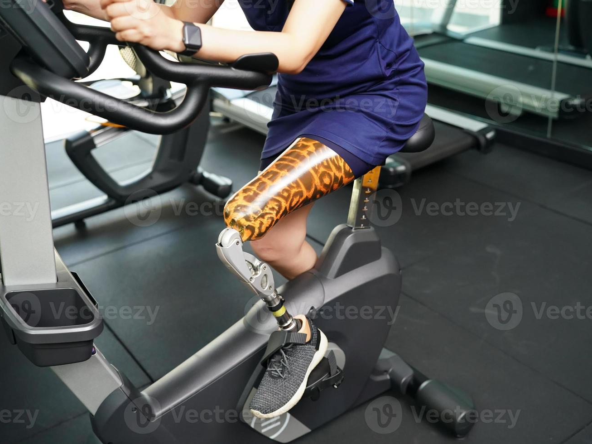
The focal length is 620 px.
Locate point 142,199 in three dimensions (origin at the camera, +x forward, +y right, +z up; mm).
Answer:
(2951, -732, 109)

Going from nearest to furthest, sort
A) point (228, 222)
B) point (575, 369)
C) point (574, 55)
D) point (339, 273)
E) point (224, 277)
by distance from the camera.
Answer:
point (228, 222), point (339, 273), point (575, 369), point (224, 277), point (574, 55)

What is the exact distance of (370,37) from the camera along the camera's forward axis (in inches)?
56.3

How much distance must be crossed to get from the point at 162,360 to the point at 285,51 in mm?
1226

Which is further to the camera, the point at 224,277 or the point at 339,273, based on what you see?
the point at 224,277

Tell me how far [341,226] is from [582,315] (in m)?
1.06

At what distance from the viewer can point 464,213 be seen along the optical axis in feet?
9.32

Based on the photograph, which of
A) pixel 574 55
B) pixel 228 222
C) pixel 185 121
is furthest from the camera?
pixel 574 55

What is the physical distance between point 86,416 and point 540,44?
116 inches

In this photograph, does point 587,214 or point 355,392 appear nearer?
point 355,392

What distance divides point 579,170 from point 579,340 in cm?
141

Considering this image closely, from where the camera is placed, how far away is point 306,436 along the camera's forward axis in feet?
5.71

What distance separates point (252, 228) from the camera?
129 cm

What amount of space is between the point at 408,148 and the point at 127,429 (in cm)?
94

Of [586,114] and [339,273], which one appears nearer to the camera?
[339,273]

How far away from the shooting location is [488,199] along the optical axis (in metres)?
2.94

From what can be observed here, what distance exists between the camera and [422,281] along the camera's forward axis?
7.80 ft

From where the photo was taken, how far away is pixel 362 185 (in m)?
1.58

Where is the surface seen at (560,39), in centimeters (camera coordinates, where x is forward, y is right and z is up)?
(324, 139, 96)

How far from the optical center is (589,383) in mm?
1884

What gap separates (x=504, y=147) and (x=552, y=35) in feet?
2.10

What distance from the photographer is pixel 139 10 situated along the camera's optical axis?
1020 mm

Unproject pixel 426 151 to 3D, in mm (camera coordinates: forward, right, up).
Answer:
(3019, 639, 344)
